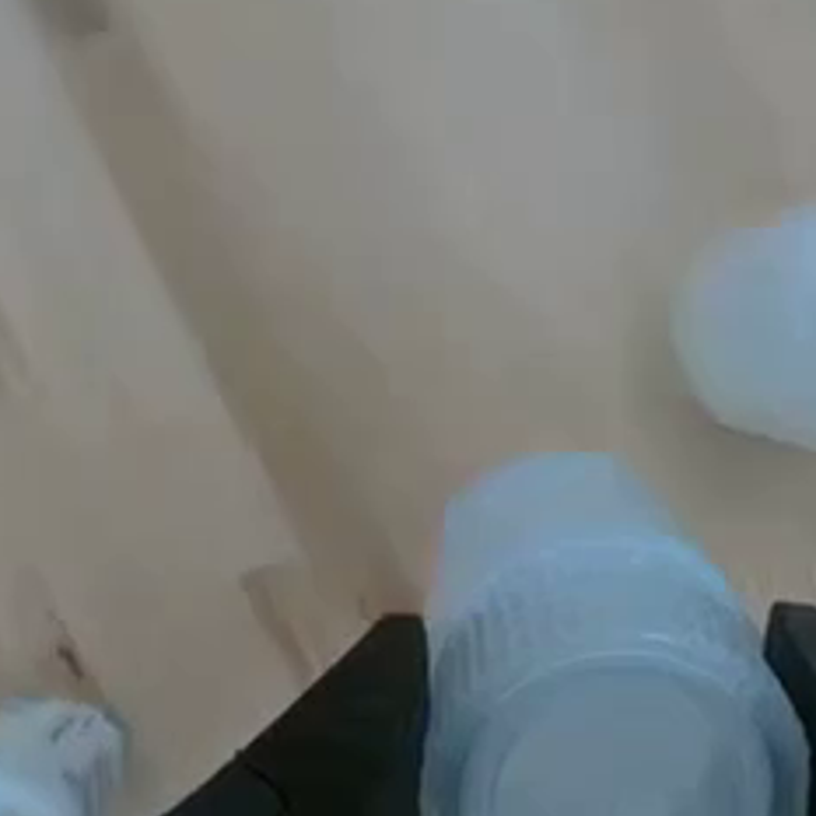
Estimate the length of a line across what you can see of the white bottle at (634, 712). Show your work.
Real size ≈ 2.8 cm
Edges: (429, 712), (793, 712)
Size in pixels = 793 - 429 = 364 px
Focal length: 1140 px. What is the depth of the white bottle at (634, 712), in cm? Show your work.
Depth = focal length · real size / size in pixels = 1140 · 2.8 / 364 = 8.8 cm
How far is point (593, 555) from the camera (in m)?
0.100
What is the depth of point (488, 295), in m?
0.315
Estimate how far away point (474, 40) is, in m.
0.307
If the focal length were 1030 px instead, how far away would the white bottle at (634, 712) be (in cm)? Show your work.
Depth = focal length · real size / size in pixels = 1030 · 2.8 / 364 = 7.9 cm
